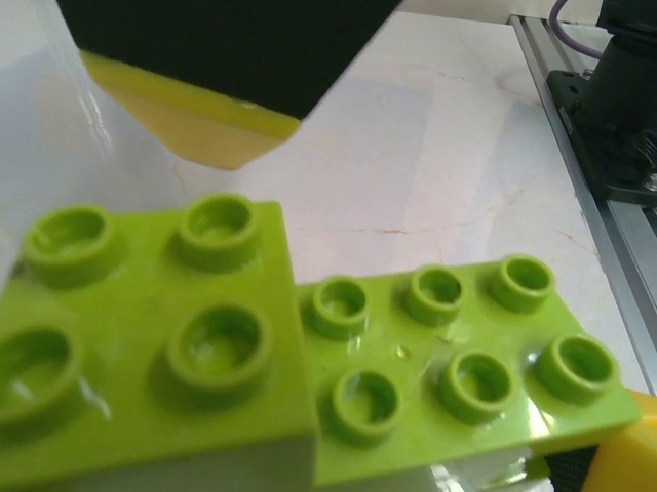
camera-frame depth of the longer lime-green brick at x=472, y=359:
69 mm
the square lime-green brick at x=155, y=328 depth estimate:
55 mm
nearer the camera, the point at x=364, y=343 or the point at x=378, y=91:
the point at x=364, y=343
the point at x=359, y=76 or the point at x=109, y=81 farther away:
the point at x=359, y=76
